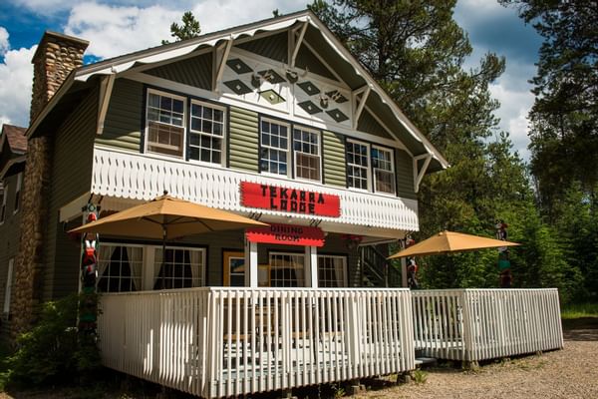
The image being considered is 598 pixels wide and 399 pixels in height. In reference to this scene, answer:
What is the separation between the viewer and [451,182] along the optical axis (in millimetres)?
24547

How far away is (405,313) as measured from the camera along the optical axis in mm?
8773

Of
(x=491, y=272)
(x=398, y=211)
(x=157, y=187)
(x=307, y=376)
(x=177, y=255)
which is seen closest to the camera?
(x=307, y=376)

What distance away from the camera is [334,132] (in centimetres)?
1453

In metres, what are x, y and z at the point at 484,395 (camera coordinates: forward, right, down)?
(7.70, 2.79, 2.93)

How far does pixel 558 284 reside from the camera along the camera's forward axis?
24.5 meters

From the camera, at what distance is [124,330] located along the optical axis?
858 cm

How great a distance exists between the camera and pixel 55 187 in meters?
12.5

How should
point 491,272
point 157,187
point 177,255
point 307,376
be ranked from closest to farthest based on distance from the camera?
1. point 307,376
2. point 157,187
3. point 177,255
4. point 491,272

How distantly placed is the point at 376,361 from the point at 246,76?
7761 mm

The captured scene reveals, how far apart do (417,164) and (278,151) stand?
5.65m

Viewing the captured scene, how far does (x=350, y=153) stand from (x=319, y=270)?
3885 mm

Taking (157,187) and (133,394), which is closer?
(133,394)

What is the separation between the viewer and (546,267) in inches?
946

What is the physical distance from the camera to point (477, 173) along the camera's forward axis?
87.9 ft

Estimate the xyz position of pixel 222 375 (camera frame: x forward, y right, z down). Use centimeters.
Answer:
(643, -95, 220)

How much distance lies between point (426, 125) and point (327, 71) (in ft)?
37.3

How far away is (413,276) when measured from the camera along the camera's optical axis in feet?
51.1

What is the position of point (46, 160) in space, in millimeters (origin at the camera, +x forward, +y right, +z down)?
(13016, -6397, -997)

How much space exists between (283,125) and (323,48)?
2706mm

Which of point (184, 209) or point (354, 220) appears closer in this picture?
point (184, 209)

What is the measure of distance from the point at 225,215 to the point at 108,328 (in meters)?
3.19
